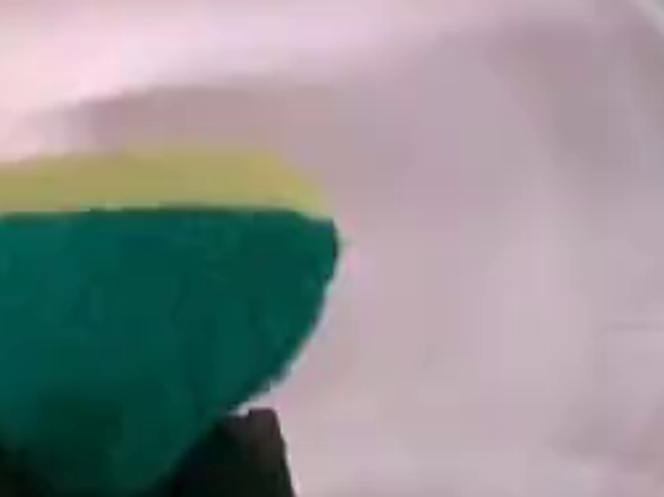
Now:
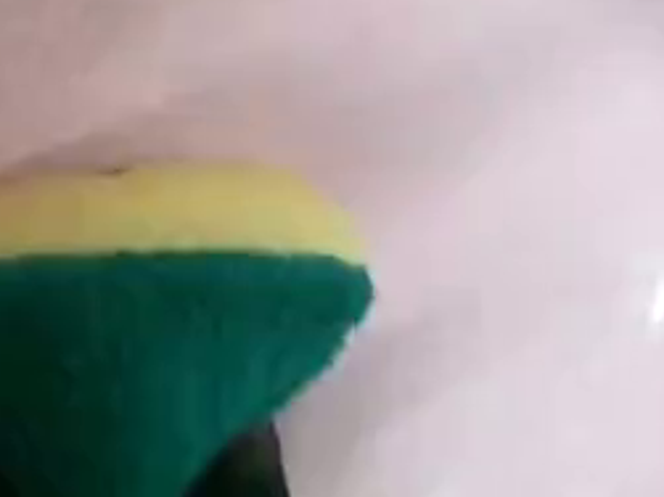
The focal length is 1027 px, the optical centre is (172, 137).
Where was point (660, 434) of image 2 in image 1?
[495, 425]
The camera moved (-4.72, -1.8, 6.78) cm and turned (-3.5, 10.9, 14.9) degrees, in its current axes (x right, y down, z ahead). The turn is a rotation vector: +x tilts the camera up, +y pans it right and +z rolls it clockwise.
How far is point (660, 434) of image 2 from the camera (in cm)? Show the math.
Same point in image 1: (495, 425)
Lens distortion: small
With the camera's turn undone = (495, 425) rotated by (3.5, -10.9, -14.9) degrees = (340, 285)
Disparity in x = 340 − 660 = -320 px
Pixels from centre = 340 − 172 = 168 px
Depth = (focal length × move right − pixels from centre × move ahead) / disparity = (1027 × (-4.72) − 168 × 6.78) / (-320) = (-4847.44 − 1139.04) / (-320) = -5986.48 / (-320) = 18.7 cm
